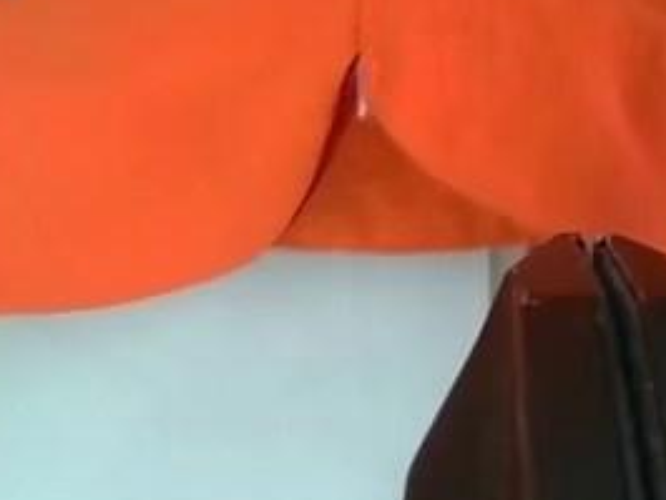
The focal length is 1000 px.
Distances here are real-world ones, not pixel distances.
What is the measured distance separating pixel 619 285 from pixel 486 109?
0.042 metres

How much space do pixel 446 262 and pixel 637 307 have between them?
50mm

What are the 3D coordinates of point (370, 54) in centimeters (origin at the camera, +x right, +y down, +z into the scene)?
(0.5, -2.3, 11.6)

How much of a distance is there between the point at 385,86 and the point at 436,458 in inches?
2.24

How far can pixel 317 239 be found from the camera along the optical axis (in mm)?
131

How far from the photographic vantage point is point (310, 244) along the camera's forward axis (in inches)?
5.24

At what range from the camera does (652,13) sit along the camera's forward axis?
114 mm

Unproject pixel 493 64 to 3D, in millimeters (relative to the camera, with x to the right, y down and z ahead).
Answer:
(19, -22, 114)

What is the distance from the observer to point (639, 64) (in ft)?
0.372

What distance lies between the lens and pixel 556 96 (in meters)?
0.113

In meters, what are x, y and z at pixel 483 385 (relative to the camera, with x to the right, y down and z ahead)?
(0.011, 0.010, 0.073)

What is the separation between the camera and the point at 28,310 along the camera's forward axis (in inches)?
6.16

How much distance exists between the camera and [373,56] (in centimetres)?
11.6

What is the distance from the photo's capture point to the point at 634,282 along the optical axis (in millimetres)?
77

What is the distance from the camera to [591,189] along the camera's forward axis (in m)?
0.112
